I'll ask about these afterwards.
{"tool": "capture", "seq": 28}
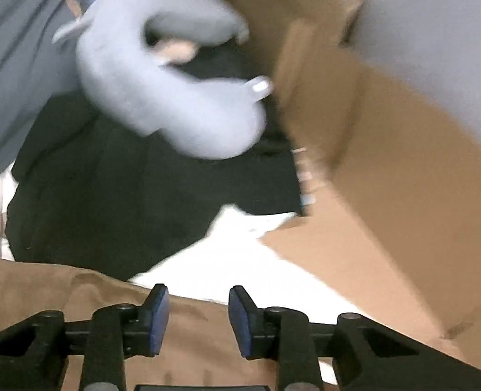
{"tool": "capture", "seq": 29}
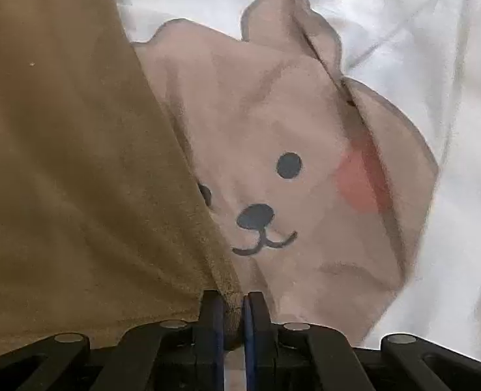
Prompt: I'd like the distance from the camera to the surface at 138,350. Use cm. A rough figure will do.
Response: ~9 centimetres.

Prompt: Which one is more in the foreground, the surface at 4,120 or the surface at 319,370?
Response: The surface at 319,370.

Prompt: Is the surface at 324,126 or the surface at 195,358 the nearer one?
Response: The surface at 195,358.

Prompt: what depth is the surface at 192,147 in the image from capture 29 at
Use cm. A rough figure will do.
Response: ~21 centimetres.

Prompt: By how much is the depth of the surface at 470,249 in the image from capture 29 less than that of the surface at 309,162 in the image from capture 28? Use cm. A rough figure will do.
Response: 35 centimetres.

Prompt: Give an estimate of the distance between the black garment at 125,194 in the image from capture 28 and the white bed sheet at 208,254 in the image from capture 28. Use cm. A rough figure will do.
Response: ~11 centimetres.

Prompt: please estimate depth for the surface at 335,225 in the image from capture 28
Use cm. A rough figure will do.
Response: ~47 centimetres.

